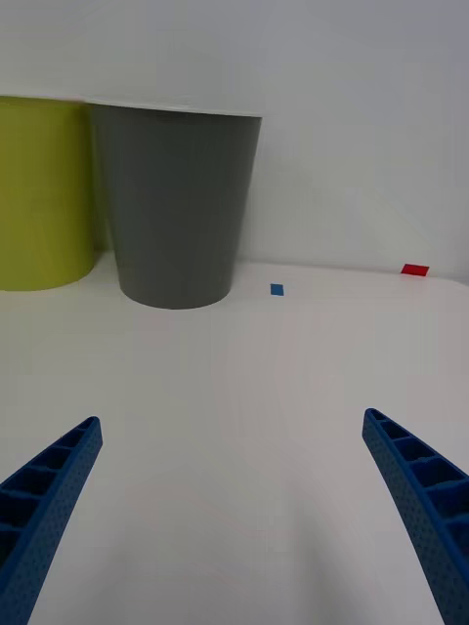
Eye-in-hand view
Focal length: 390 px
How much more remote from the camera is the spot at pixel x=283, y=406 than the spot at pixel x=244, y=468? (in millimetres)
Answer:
about 64 mm
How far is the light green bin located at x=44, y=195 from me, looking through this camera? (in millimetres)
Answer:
about 455 mm
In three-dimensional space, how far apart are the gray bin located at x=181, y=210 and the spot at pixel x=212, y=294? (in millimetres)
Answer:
about 127 mm
